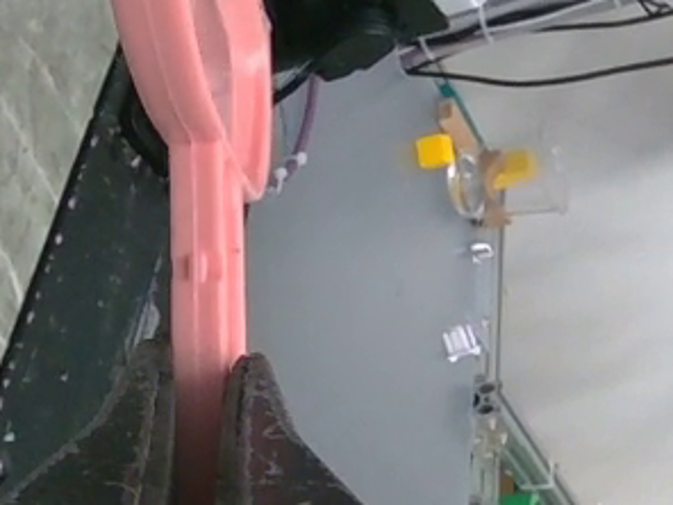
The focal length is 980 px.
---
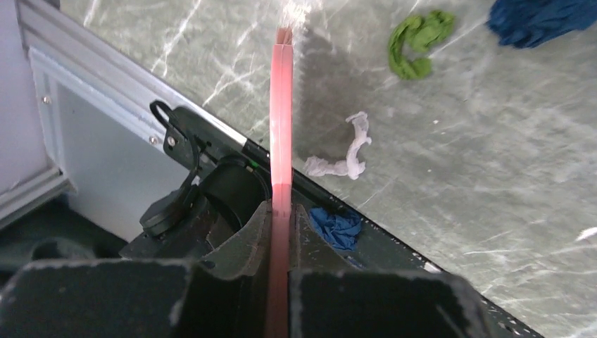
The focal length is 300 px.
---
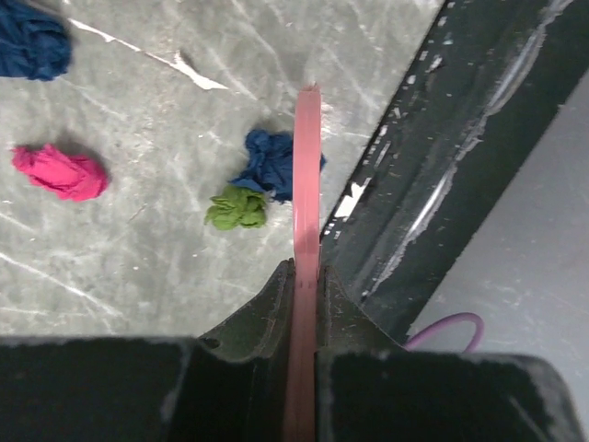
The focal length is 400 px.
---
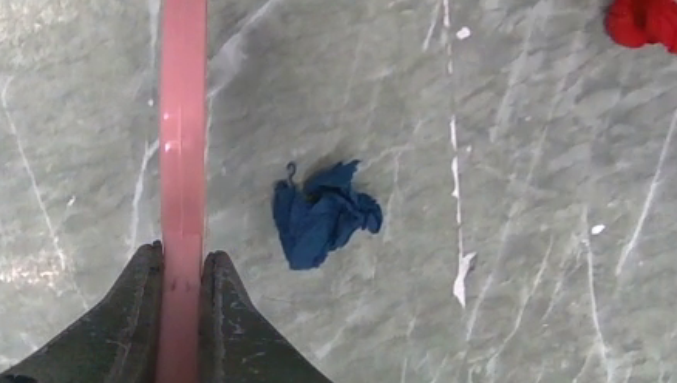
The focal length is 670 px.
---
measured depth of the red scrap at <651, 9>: 0.36 meters
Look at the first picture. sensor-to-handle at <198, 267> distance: 0.14 meters
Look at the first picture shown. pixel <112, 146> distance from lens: 0.47 meters
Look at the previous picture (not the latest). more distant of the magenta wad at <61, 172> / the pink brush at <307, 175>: The magenta wad
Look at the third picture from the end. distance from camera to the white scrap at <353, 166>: 0.27 meters
